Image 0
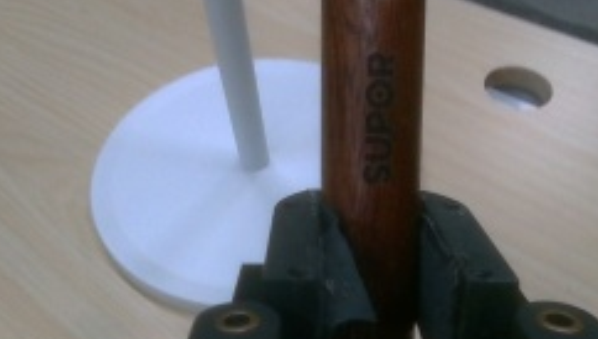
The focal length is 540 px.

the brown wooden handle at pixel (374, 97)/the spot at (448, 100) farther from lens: spot at (448, 100)
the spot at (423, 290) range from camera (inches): 3.7
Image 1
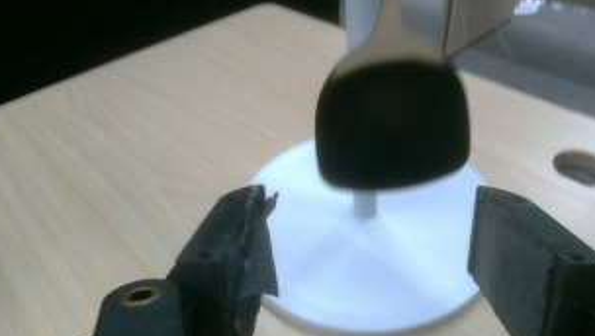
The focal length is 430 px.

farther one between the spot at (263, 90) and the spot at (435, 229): spot at (263, 90)
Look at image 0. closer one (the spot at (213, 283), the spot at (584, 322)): spot at (584, 322)
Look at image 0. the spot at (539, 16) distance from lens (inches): 66.6
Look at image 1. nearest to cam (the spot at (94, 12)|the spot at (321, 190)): spot at (321, 190)
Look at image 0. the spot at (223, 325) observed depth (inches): 2.7
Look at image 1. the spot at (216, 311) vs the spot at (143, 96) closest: spot at (216, 311)
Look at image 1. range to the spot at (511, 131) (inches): 16.1
